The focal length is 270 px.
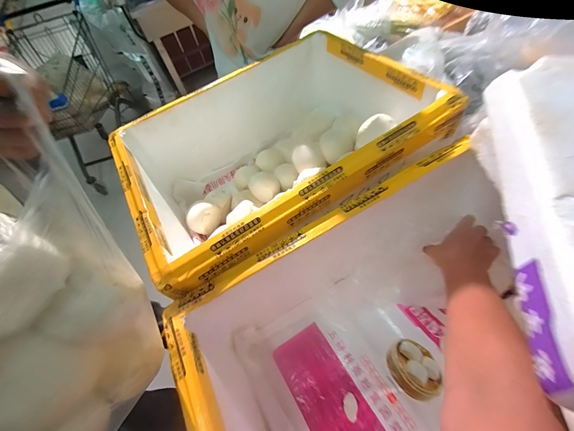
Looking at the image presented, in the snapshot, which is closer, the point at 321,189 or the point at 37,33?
the point at 321,189

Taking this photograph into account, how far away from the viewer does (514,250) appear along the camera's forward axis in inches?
10.43

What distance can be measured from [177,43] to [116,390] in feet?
8.455

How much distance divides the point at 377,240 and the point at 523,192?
0.285 m

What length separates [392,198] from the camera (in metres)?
0.524

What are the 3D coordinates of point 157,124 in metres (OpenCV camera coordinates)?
(-0.305, -0.215, 0.631)

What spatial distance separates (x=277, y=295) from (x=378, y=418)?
27.2 cm

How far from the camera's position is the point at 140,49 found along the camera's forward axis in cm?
200.4

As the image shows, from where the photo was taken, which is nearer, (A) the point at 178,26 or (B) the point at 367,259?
(B) the point at 367,259

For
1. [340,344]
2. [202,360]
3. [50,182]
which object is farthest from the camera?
[340,344]

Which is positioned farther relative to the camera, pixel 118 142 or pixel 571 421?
pixel 118 142

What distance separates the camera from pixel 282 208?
1.318ft

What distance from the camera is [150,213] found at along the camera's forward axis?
0.448 m

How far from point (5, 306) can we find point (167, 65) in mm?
2501

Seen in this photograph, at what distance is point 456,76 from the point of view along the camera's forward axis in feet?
2.146

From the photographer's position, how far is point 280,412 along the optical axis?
46.9cm

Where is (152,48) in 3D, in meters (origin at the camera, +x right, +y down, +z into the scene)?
(-1.015, -1.256, 2.016)

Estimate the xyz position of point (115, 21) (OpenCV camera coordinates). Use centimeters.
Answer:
(-120.6, -136.5, 188.1)

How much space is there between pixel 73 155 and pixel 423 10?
204.0 cm

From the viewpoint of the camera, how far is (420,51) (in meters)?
0.612

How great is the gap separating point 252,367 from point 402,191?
44.2cm

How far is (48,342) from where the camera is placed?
0.206 metres

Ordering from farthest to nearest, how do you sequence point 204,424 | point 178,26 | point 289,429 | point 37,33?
point 178,26 → point 37,33 → point 289,429 → point 204,424
